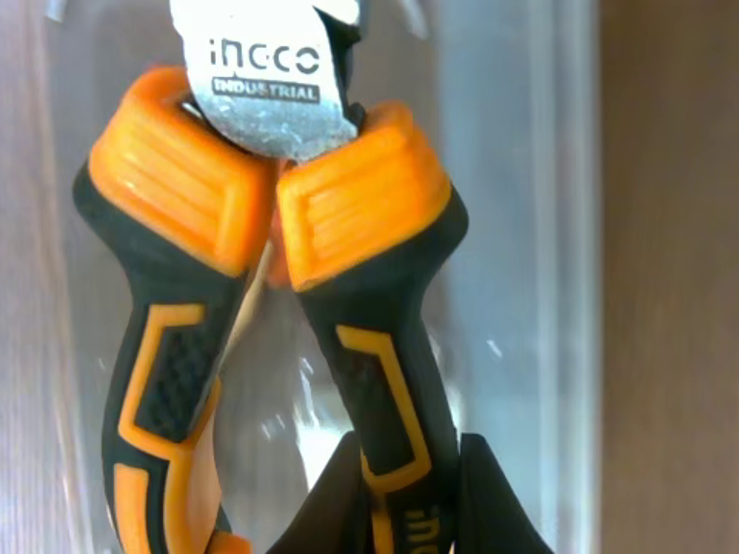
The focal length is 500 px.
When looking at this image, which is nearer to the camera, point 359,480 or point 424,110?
point 359,480

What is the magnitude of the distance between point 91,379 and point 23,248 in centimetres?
5.9

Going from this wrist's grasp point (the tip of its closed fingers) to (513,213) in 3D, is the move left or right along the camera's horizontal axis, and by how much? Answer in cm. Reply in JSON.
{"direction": "right", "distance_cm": 6.2}

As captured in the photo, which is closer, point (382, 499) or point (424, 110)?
point (382, 499)

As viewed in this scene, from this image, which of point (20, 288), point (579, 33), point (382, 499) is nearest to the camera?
point (382, 499)

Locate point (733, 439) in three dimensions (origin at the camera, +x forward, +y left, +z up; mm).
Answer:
(261, -203, -91)

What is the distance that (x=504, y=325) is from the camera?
0.238 meters

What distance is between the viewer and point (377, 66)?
223mm

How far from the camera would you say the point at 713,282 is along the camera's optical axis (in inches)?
9.99

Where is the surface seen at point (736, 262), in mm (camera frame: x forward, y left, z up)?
(255, -200, 8)

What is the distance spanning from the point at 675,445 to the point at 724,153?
15.9 centimetres

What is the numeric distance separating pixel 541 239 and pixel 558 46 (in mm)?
94

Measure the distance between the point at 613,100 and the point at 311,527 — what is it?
0.250 metres

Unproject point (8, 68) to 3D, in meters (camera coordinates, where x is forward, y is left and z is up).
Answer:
(0.205, 0.140, 0.082)

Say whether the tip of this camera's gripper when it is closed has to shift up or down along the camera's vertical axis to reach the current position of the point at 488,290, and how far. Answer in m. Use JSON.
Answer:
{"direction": "up", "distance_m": 0.028}

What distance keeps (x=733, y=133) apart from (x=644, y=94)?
0.190 feet

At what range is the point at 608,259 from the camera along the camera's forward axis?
244mm

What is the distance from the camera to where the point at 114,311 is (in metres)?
0.215

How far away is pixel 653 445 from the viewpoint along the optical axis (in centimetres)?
25.4

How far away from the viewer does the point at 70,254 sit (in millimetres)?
212

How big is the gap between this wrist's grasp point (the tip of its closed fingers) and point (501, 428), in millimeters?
163

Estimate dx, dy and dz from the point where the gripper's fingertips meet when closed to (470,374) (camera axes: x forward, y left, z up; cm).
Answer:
(14.3, -4.2, -1.3)

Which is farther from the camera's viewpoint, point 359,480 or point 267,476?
point 267,476

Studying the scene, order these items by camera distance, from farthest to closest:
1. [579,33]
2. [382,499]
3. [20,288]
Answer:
[579,33] > [20,288] > [382,499]

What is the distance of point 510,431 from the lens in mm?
242

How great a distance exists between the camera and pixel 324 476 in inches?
2.95

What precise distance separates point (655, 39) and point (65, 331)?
30.6 cm
